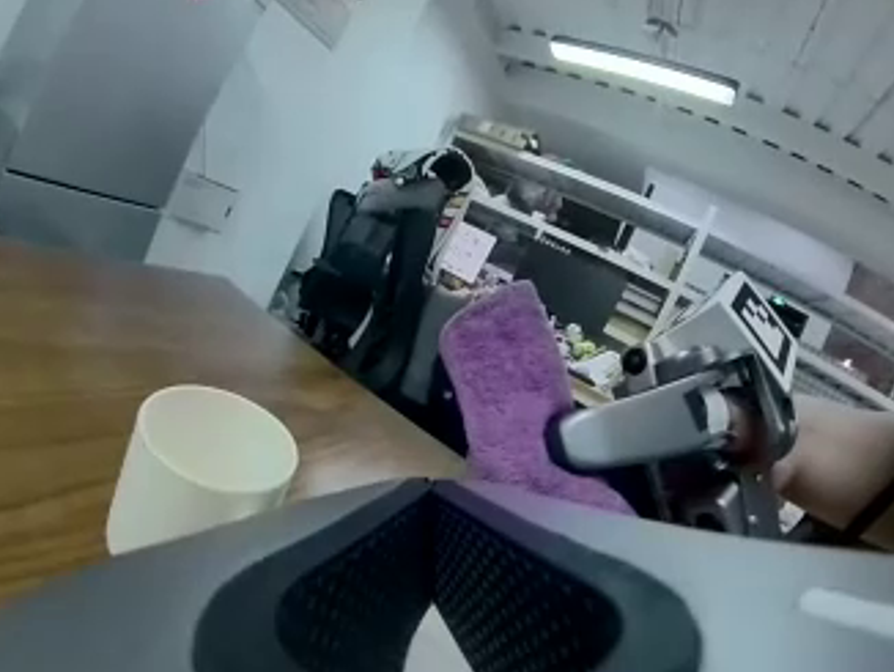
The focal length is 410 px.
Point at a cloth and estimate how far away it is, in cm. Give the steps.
Pixel: (500, 349)
Opposite edges: (471, 442), (571, 398)
Size in the image = √((571 − 471)² + (442 − 398)²) = 109 px
Actual size ≈ 4.6 cm
Depth = focal length × actual size ÷ size in the image = 410 × 4.6 ÷ 109 = 17.3 cm
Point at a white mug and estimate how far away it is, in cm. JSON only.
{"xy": [182, 492], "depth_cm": 15.3}
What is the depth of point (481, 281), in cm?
284.4
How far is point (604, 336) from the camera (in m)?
2.272
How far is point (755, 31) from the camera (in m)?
1.870
